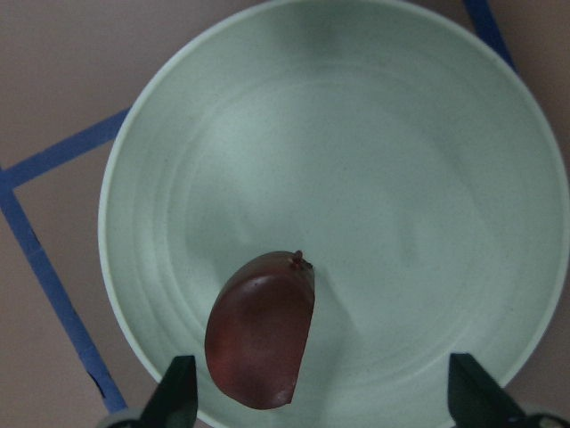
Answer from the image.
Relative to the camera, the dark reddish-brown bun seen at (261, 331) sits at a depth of 161 millimeters.
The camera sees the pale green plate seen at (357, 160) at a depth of 192 millimeters.
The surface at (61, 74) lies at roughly 192 millimeters from the camera.
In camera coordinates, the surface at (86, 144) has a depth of 195 millimeters.
